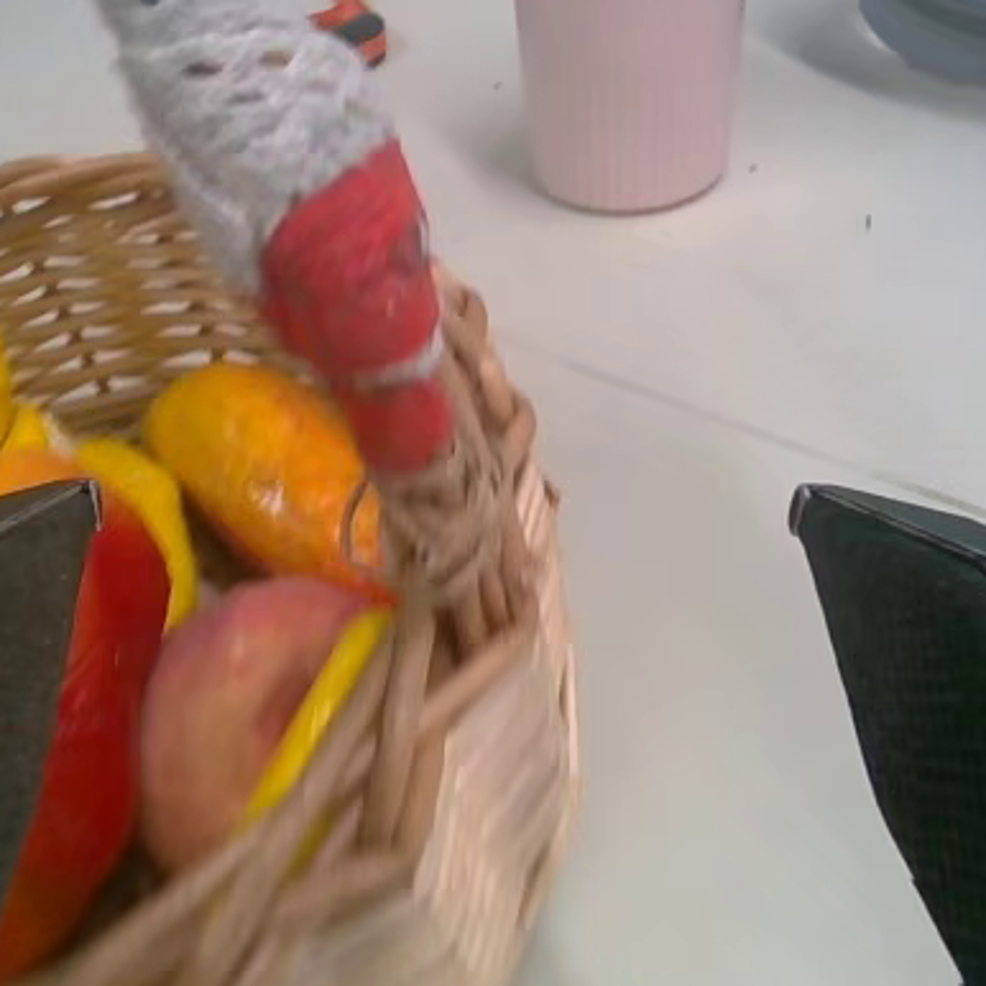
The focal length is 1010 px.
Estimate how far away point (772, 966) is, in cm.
17.5
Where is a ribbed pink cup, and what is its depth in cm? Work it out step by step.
Position in the image: (632, 37)
Edge pixels: (519, 43), (739, 43)
Span in the image = 739 - 519 = 220 px
Real span ≈ 7.1 cm
Depth = focal length × real span / span in the image = 1010 × 7.1 / 220 = 32.6 cm
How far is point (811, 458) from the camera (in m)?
0.264
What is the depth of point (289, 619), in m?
0.186
